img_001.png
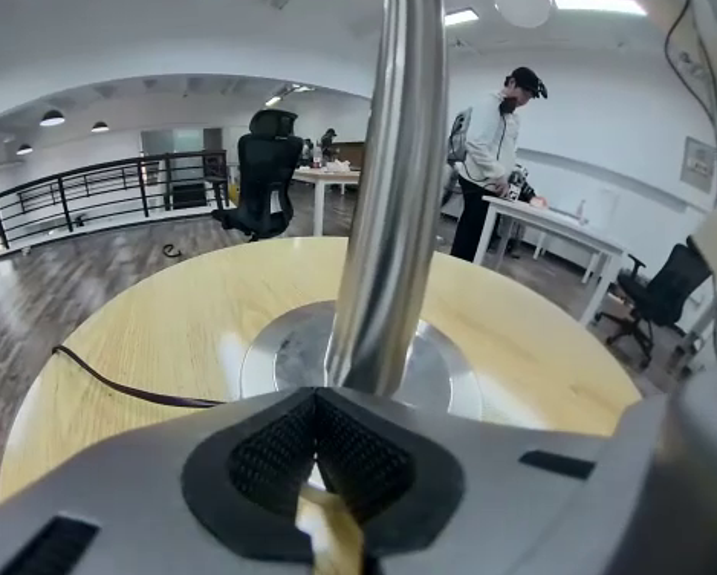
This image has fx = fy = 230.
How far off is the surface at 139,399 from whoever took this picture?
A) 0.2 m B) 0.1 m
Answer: B)
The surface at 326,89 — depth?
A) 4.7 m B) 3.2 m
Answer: B)
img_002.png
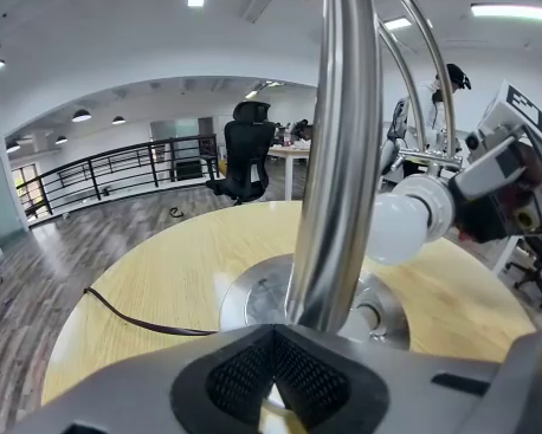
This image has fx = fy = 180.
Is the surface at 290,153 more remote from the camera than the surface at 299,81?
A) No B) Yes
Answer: A)
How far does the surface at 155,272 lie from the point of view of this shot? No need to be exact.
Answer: 0.2 m
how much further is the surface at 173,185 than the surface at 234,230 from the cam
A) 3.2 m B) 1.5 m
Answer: A)
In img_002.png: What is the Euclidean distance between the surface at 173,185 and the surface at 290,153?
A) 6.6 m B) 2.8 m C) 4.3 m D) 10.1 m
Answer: B)
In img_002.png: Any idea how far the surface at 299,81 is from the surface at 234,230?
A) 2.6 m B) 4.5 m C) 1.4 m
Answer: B)
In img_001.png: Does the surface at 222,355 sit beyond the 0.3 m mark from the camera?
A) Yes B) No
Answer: B)
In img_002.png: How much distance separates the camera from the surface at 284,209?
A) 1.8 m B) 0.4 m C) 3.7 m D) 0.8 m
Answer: B)
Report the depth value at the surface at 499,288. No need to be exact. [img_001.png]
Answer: 0.3 m
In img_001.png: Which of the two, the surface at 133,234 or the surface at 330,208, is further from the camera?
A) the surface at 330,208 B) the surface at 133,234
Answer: A)
